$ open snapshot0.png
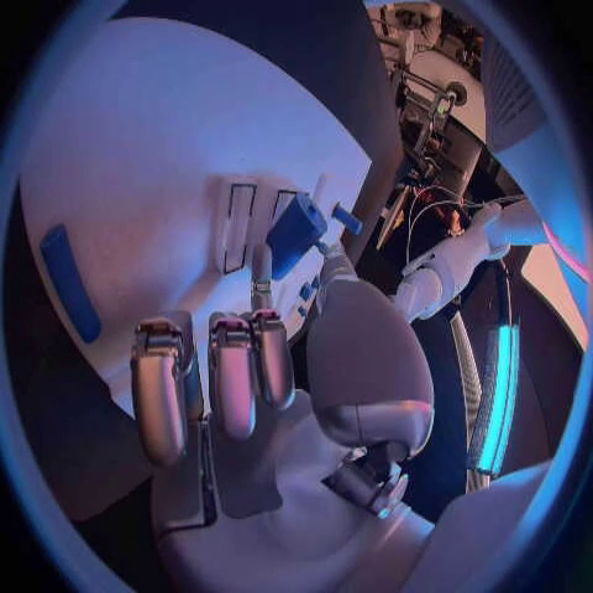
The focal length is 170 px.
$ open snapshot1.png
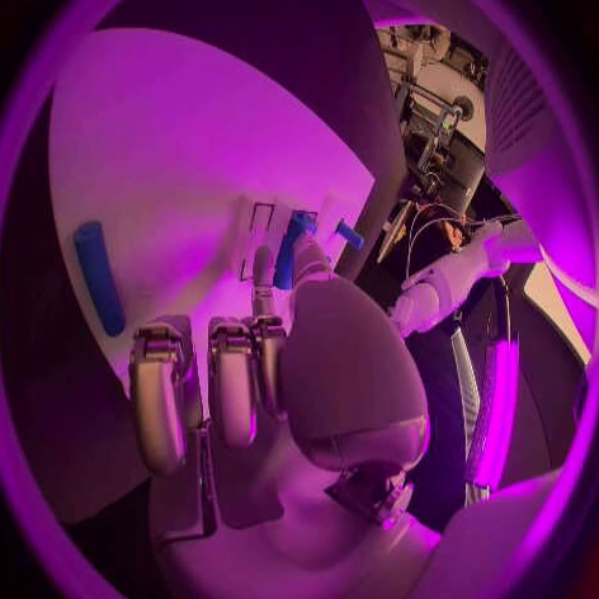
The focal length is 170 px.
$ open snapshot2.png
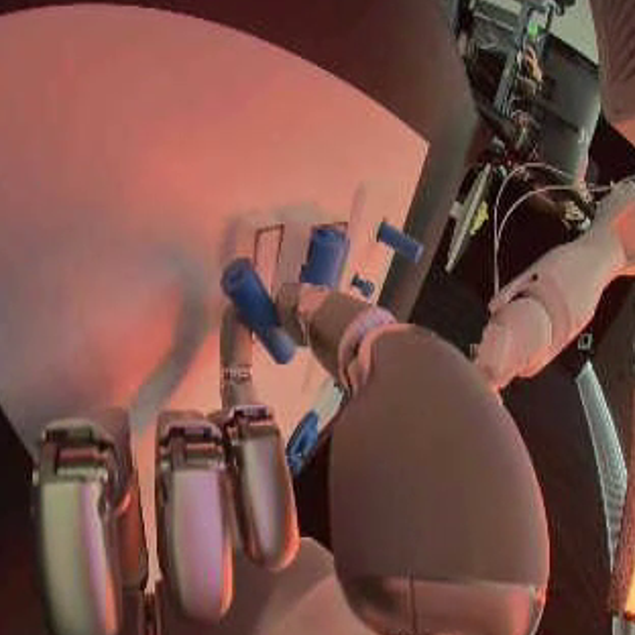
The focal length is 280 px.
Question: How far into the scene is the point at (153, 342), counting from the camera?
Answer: The point at (153, 342) sits about 10.6cm away.

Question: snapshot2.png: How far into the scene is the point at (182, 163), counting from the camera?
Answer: The point at (182, 163) sits about 8.9cm away.

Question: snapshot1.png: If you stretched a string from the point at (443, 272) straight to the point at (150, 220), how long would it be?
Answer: About 52.7cm apart.

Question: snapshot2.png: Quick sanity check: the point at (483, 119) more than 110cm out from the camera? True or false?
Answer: False.

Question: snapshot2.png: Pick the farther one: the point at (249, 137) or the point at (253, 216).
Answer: The point at (253, 216).

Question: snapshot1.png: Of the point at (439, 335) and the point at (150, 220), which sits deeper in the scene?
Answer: the point at (439, 335)

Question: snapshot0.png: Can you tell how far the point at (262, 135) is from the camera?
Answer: Approximately 9.0cm.

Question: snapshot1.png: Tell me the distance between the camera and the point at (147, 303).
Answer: The point at (147, 303) sits about 8.5cm away.

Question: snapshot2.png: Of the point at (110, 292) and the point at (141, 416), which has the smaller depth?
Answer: The point at (110, 292).

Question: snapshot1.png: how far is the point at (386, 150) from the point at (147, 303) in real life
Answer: Best guess: 38.4cm.

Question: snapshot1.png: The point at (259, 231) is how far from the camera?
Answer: It's 12.1cm away.

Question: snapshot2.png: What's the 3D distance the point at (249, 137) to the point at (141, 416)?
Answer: The distance is about 11.5cm.

